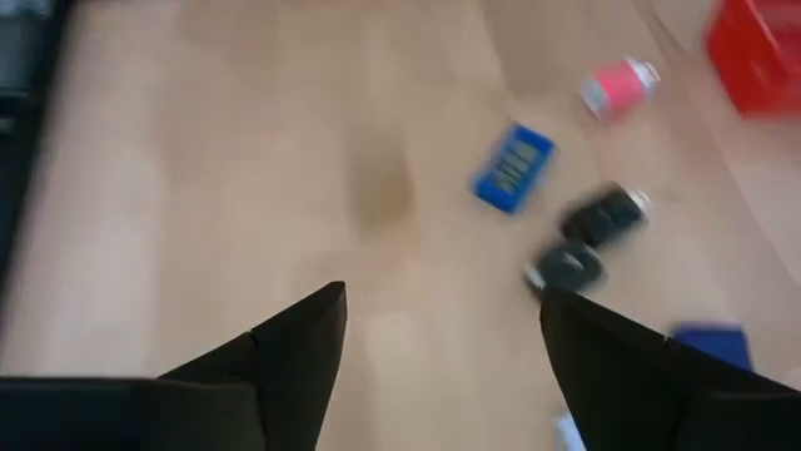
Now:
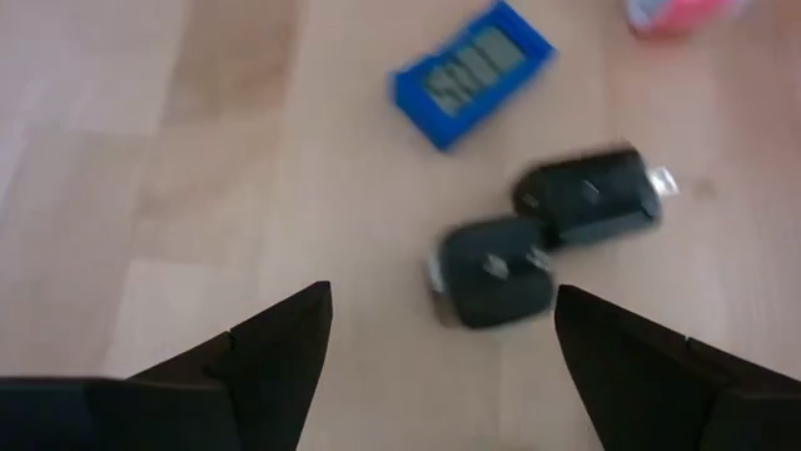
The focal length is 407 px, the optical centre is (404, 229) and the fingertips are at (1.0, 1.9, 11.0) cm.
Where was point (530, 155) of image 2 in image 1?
[560, 204]
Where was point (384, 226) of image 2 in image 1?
[492, 263]
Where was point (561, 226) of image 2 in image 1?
[595, 236]
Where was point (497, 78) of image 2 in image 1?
[528, 167]
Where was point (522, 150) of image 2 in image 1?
[554, 202]
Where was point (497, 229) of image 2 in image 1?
[562, 246]
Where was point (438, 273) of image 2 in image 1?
[538, 275]
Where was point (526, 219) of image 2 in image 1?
[573, 239]
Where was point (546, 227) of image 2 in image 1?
[586, 240]
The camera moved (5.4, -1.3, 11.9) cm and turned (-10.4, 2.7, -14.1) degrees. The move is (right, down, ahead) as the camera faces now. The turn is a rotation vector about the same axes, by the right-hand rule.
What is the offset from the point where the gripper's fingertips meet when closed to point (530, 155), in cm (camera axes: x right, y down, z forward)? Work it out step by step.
Match in image 1: (560, 204)
Lens distortion: small, but the point shifts too little to triangulate reliably
Depth ~ 17.3 cm
Right of the camera = (x - centre x) * depth / focal length = (530 - 404) * 17.3 / 407 = 5.4 cm
Down from the camera = (y - centre y) * depth / focal length = (155 - 229) * 17.3 / 407 = -3.1 cm
Offset = (right, down, depth) - fingertips = (5.4, -3.1, 17.3) - (1.0, 1.9, 11.0) = (4.4, -5.0, 6.3) cm
Between the fingers? no
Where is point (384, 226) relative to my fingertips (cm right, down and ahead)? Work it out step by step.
Match in image 1: (492, 263)
Lens distortion: small
Corrected for the turn = (492, 263) rotated by (10.4, -2.7, 14.1) degrees = (470, 208)
Shift in x = 470 - 384 = 86 px
Pixels from centre = 470 - 404 = 66 px
Depth = (focal length * move right - pixels from centre * move ahead) / shift = (407 * 5.4 - 66 * 11.9) / 86 = (2197.8 - 785.4) / 86 = 1412.4 / 86 = 16.4 cm
Right of the camera = (x - centre x) * depth / focal length = (384 - 404) * 16.4 / 407 = -0.8 cm
Down from the camera = (y - centre y) * depth / focal length = (226 - 229) * 16.4 / 407 = -0.1 cm
Offset = (right, down, depth) - fingertips = (-0.8, -0.1, 16.4) - (1.0, 1.9, 11.0) = (-1.8, -2.0, 5.4) cm
Between the fingers? no
